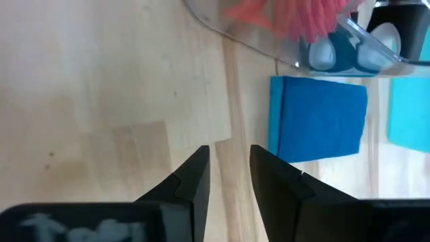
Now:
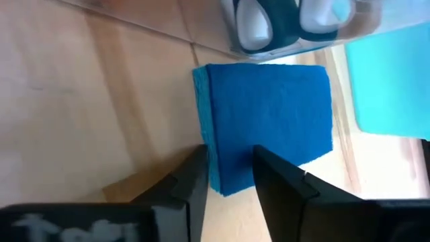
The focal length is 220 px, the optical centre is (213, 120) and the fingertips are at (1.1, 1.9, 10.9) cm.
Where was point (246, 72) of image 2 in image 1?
[309, 84]
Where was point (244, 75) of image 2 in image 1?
[308, 86]
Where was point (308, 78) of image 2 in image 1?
[353, 95]
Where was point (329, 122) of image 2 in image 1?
[360, 131]
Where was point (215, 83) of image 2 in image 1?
[288, 88]
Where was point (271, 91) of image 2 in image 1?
[324, 99]
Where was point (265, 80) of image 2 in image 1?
[322, 93]
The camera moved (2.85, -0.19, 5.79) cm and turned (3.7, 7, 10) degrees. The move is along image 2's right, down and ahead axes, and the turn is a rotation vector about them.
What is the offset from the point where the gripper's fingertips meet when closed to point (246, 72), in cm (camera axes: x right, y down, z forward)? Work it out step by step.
Same point in image 1: (309, 84)
Lens distortion: small
Without the rotation = (309, 84) rotated by (-3.7, -7, -10) degrees = (272, 87)
Parallax in x = 272 - 246 = 26 px
Pixels from centre = 272 - 213 = 59 px
Depth = (focal length · move right - pixels from centre · move ahead) / parallax = (220 · 2.85 - 59 · 5.79) / 26 = (627 - 341.61) / 26 = 285.39 / 26 = 11.0 cm
Right of the camera = (x - centre x) · depth / focal length = (246 - 213) · 11.0 / 220 = 1.6 cm
Down from the camera = (y - centre y) · depth / focal length = (72 - 120) · 11.0 / 220 = -2.4 cm
Offset = (right, down, depth) - fingertips = (1.6, -2.4, 11.0) - (1.1, 1.9, 10.9) = (0.5, -4.3, 0.1) cm
If I closed now, would that point be between the fingertips? no
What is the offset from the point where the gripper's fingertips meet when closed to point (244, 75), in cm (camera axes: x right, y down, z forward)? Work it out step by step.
Same point in image 1: (308, 86)
Lens distortion: small
Without the rotation = (308, 86) rotated by (-3.7, -7, -10) degrees = (271, 89)
Parallax in x = 271 - 244 = 27 px
Pixels from centre = 271 - 213 = 58 px
Depth = (focal length · move right - pixels from centre · move ahead) / parallax = (220 · 2.85 - 58 · 5.79) / 27 = (627 - 335.82) / 27 = 291.18 / 27 = 10.8 cm
Right of the camera = (x - centre x) · depth / focal length = (244 - 213) · 10.8 / 220 = 1.5 cm
Down from the camera = (y - centre y) · depth / focal length = (75 - 120) · 10.8 / 220 = -2.2 cm
Offset = (right, down, depth) - fingertips = (1.5, -2.2, 10.8) - (1.1, 1.9, 10.9) = (0.4, -4.1, -0.1) cm
If I closed now, would that point be between the fingertips? no
